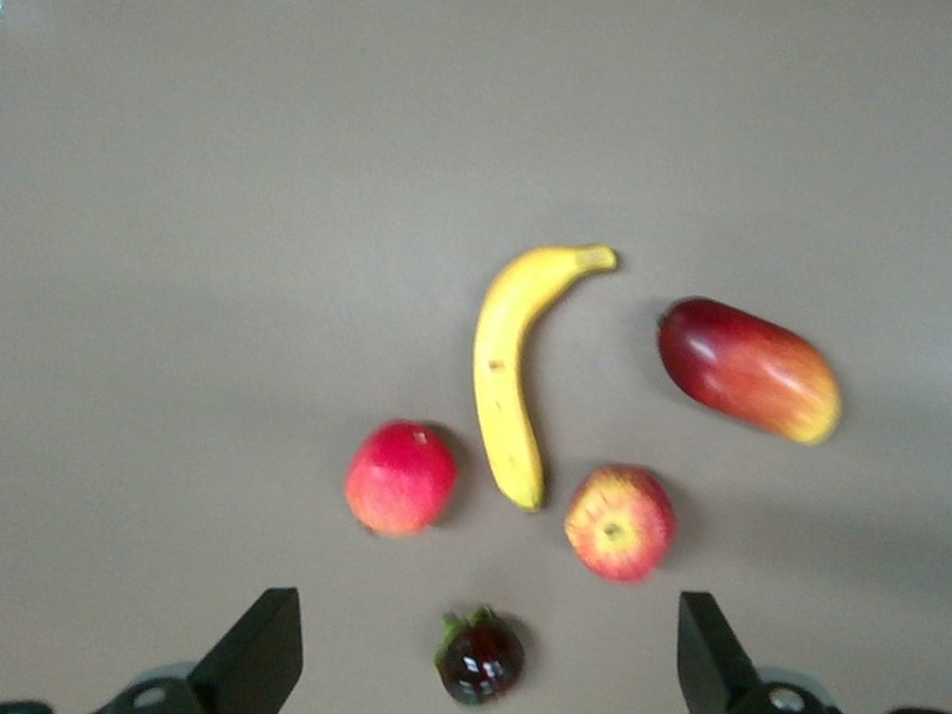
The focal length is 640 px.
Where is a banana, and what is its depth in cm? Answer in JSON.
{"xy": [544, 271], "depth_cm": 42.9}
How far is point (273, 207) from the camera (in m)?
0.51
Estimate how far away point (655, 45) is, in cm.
43.5
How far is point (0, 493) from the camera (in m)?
0.60
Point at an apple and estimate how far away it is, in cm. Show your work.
Position in the image: (620, 524)
Edges: (582, 483), (659, 560)
Size in the image = sqrt((659 - 582)^2 + (560 - 483)^2) = 109 px
Real size: about 6.7 cm
Depth = focal length * real size / size in the image = 640 * 6.7 / 109 = 39.3 cm
